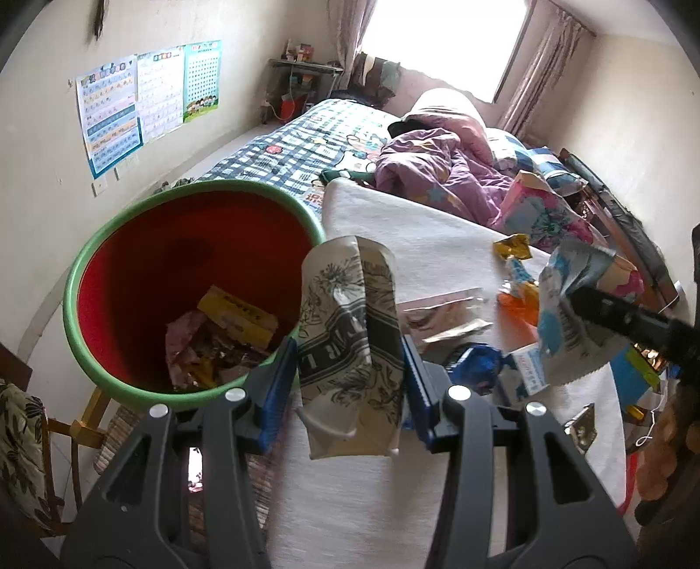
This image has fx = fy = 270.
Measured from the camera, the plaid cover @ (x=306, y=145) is 1189 mm away.
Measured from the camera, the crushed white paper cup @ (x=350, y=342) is 94 mm away.
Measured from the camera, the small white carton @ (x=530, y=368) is 209 mm away.
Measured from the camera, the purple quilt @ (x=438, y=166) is 1009 mm away.
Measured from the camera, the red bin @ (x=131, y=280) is 229 mm away.
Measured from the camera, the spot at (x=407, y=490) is 155 mm away.
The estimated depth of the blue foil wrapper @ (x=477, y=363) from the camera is 208 mm.
